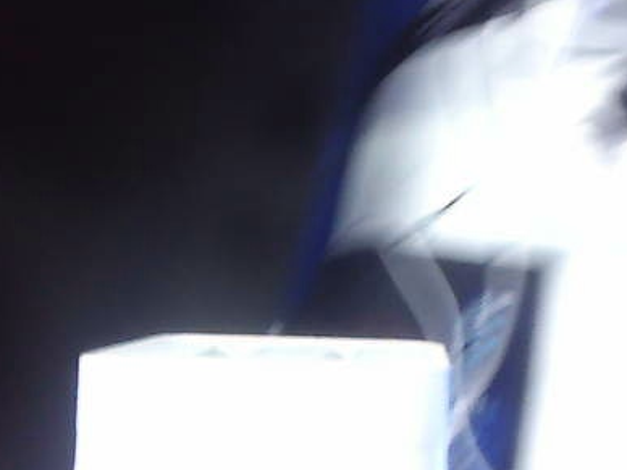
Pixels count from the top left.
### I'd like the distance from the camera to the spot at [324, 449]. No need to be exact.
9 cm

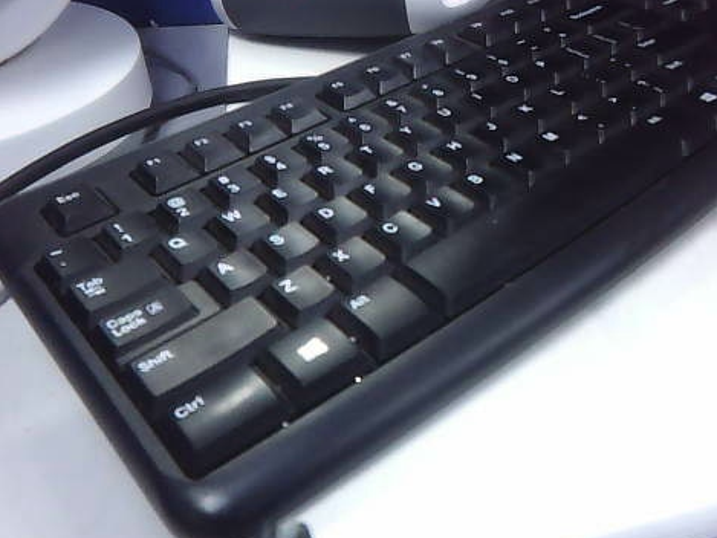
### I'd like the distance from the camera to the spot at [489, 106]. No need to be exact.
26 cm

